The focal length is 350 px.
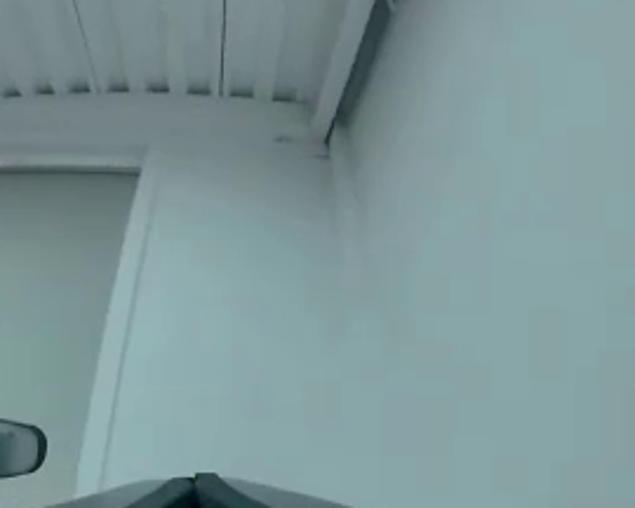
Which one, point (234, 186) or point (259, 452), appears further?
point (234, 186)

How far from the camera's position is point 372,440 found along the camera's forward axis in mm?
1282

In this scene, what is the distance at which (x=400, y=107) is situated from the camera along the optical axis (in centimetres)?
139.9

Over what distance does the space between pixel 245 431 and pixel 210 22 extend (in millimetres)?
1831

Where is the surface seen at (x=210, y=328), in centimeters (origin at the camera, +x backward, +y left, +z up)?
(-137.3, 42.3, -29.9)

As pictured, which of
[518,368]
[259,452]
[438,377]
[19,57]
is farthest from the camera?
[19,57]

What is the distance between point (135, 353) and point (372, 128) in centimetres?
143.2

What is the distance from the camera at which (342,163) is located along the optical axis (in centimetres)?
189.8

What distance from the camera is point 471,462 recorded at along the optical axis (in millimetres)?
769

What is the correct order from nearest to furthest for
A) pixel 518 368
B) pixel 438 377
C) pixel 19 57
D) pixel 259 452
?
1. pixel 518 368
2. pixel 438 377
3. pixel 259 452
4. pixel 19 57

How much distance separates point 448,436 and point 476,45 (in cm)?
101.9

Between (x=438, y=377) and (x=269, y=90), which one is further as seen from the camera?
(x=269, y=90)

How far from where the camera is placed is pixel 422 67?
4.093 feet

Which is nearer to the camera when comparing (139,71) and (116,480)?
(116,480)

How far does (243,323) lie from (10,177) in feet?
5.665

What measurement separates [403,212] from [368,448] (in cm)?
88.1

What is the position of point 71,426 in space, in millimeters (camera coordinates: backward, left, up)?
(-1120, 989, -725)

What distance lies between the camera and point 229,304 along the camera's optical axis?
144.6cm

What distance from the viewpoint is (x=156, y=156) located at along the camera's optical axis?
1723mm

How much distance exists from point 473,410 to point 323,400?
2.268 feet

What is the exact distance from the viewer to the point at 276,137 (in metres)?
1.970

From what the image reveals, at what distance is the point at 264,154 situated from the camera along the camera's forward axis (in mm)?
1925

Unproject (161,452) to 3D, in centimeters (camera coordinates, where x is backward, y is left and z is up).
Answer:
(-108.1, 53.5, -73.2)
